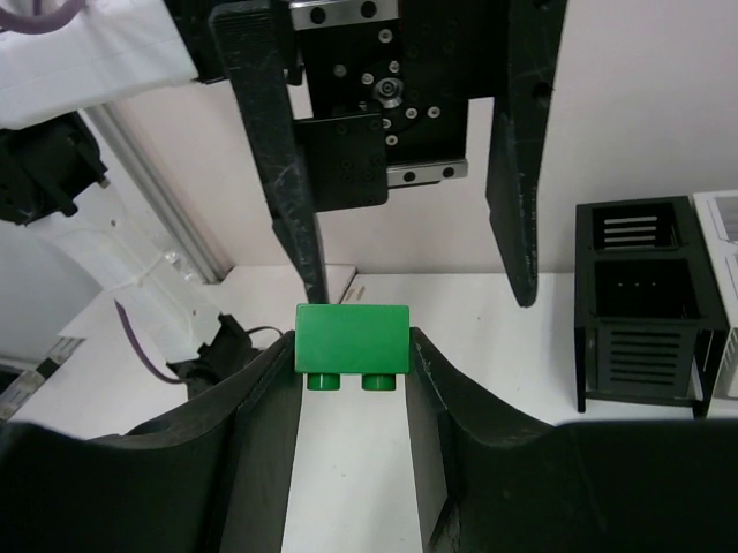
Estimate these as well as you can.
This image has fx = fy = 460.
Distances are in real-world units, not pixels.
**how far point (378, 431) from point (582, 37)**
roughly 45.9cm

**how far point (326, 138) from the brick near (352, 341)**
roughly 11.3cm

**how far point (75, 166) from point (484, 220)**
roughly 46.4cm

**how far point (82, 251) from point (683, 221)**
roughly 55.8cm

